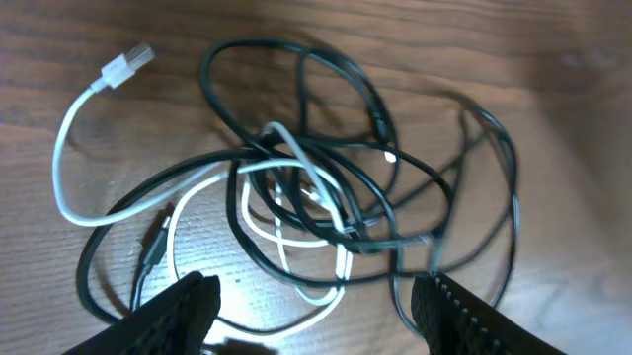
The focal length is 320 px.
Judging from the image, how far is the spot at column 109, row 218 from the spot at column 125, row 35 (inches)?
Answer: 3.8in
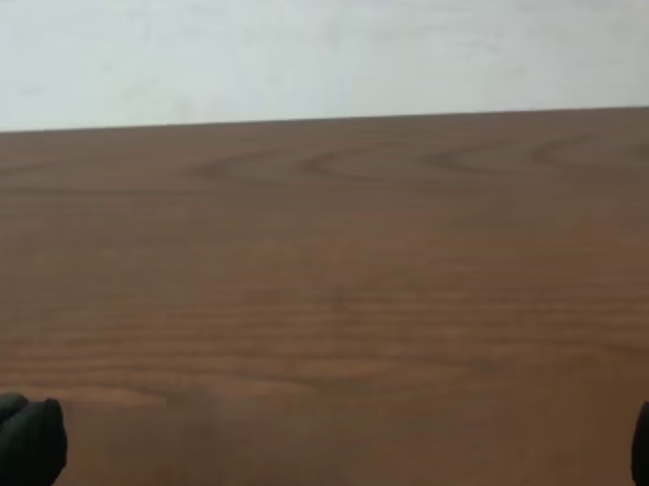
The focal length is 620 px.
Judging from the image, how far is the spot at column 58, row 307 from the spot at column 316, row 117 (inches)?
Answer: 12.7in
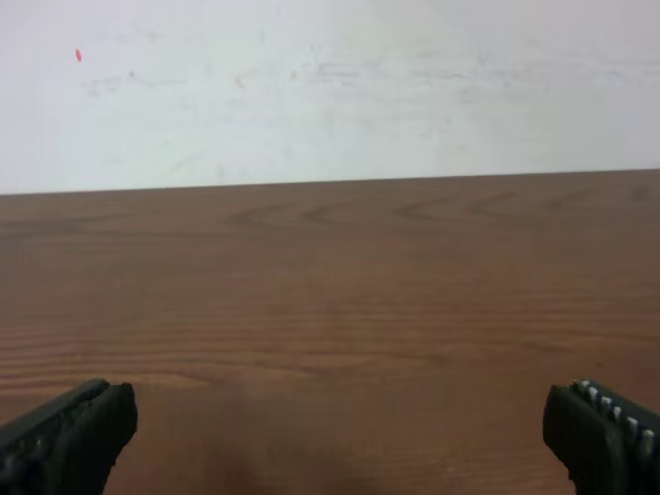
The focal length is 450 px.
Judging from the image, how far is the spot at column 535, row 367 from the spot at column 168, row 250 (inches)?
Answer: 14.2in
